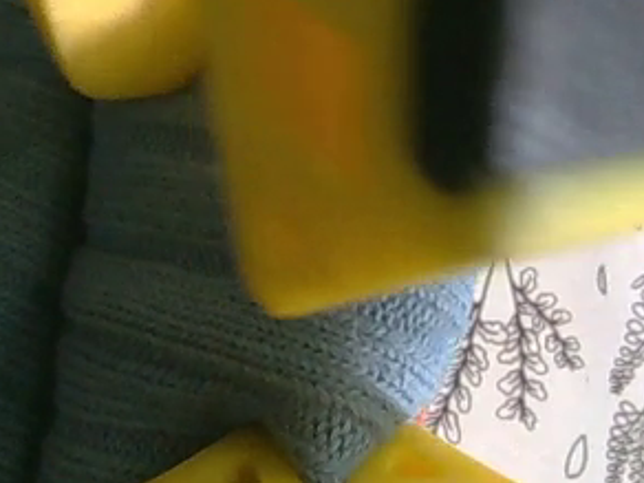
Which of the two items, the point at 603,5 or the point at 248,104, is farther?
the point at 248,104

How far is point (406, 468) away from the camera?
0.273 ft

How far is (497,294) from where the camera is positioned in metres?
0.140

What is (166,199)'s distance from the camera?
0.287 ft

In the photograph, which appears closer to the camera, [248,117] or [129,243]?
[248,117]

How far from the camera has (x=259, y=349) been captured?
0.272 ft

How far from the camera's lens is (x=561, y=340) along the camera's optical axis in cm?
14.3

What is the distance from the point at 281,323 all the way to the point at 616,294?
8.5 cm

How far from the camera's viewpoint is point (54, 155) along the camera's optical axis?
9.9 centimetres

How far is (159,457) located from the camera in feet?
0.285

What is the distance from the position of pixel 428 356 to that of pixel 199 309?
23 millimetres

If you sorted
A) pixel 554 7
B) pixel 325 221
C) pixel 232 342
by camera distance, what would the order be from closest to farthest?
pixel 554 7
pixel 325 221
pixel 232 342

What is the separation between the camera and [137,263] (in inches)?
3.49

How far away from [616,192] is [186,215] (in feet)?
0.187

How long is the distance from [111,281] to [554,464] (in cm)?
8.3

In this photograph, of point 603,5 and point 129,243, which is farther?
point 129,243

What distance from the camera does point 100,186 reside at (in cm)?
9.3

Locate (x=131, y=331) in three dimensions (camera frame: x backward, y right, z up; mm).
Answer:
(-88, -19, -9)

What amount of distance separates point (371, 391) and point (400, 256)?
0.042 meters

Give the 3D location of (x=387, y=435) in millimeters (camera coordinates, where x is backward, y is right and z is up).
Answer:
(-85, 6, -19)

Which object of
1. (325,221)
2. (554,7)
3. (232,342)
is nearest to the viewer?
(554,7)

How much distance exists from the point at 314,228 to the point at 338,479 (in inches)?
1.50

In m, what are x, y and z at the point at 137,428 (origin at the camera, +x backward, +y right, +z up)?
(-0.088, -0.018, -0.019)
